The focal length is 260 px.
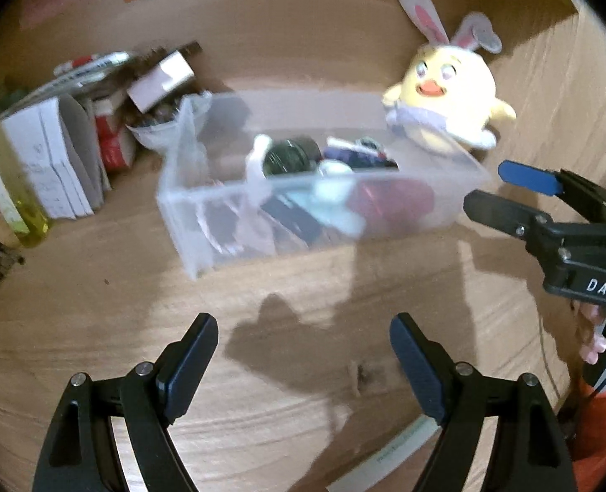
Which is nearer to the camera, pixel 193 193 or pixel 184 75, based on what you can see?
pixel 193 193

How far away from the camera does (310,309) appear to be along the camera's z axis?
169mm

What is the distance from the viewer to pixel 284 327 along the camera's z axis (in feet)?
0.522

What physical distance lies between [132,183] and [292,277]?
211mm

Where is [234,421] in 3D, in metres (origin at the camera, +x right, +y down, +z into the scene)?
(-0.039, 0.100, 0.117)

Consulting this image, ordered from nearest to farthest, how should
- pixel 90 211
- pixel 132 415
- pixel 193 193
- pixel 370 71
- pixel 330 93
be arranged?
1. pixel 132 415
2. pixel 193 193
3. pixel 90 211
4. pixel 330 93
5. pixel 370 71

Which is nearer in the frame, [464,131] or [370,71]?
[464,131]

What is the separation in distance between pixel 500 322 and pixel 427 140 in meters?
0.208

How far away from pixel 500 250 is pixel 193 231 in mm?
301

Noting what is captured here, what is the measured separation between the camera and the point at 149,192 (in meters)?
0.227

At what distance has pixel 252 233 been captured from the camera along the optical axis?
161 mm

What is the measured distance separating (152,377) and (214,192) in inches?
3.58

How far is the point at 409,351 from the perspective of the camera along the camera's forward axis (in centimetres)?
8.5

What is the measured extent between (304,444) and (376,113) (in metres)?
0.336

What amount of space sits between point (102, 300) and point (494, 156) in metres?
0.534

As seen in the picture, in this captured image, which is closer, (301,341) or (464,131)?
(301,341)

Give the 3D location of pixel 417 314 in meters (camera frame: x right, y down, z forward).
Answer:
(0.085, 0.051, 0.173)

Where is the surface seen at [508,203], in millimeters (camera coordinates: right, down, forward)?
(107, -23, 100)

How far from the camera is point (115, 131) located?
19.9 cm

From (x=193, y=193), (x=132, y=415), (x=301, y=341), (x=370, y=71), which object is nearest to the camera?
(x=132, y=415)

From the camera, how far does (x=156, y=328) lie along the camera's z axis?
145mm

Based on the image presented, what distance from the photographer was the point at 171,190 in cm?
11.9

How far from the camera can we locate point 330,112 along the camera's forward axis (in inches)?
10.35
